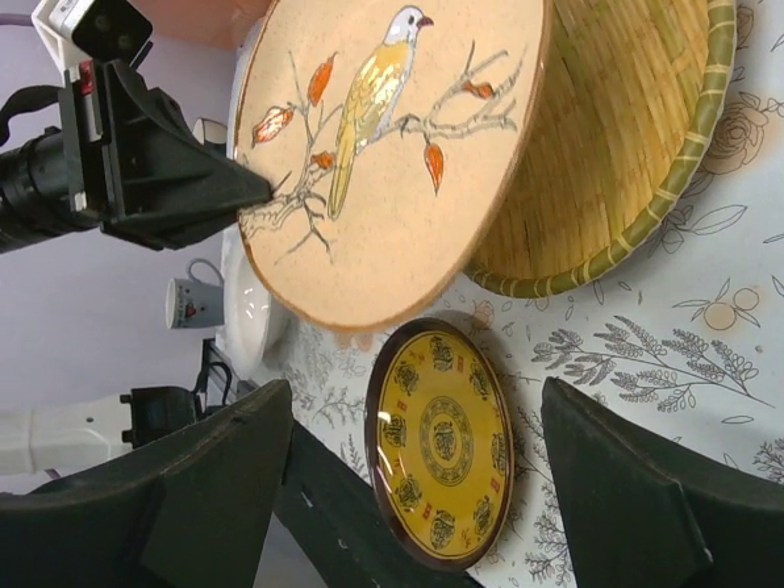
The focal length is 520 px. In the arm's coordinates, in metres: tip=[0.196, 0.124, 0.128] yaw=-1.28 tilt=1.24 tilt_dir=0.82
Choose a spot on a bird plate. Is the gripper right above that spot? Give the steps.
Bird plate: pixel (384, 112)
Going straight down, the gripper lands at: (651, 380)
Gap right in the picture ≈ -0.076 m
Gap up in the picture ≈ 0.124 m
Picture right, in the arm's axes = (cos(yaw), sin(yaw)) = (cos(-1.28), sin(-1.28)) = (0.287, -0.958)
Picture up, in the arm's axes = (-sin(yaw), cos(yaw)) = (0.958, 0.287)
Move = gap right × picture right + gap up × picture up = -0.076 × (0.287, -0.958) + 0.124 × (0.958, 0.287) = (0.097, 0.108) m
Goal = tip + move = (0.196, 0.124) + (0.097, 0.108) = (0.293, 0.232) m
Distance to move = √(0.097² + 0.108²) = 0.145 m
Lined up (within 0.02 m)? 0.145 ≥ 0.02, so no
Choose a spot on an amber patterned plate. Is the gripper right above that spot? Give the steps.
Amber patterned plate: pixel (440, 453)
Going straight down, the gripper lands at: (651, 380)
Gap right in the picture ≈ -0.144 m
Gap up in the picture ≈ -0.049 m
Picture right, in the arm's axes = (cos(yaw), sin(yaw)) = (cos(-1.28), sin(-1.28)) = (0.287, -0.958)
Picture up, in the arm's axes = (-sin(yaw), cos(yaw)) = (0.958, 0.287)
Move = gap right × picture right + gap up × picture up = -0.144 × (0.287, -0.958) + (-0.049) × (0.958, 0.287) = (-0.088, 0.124) m
Goal = tip + move = (0.196, 0.124) + (-0.088, 0.124) = (0.108, 0.248) m
Distance to move = √((-0.088)² + 0.124²) = 0.152 m
Lined up (within 0.02 m)? 0.152 ≥ 0.02, so no
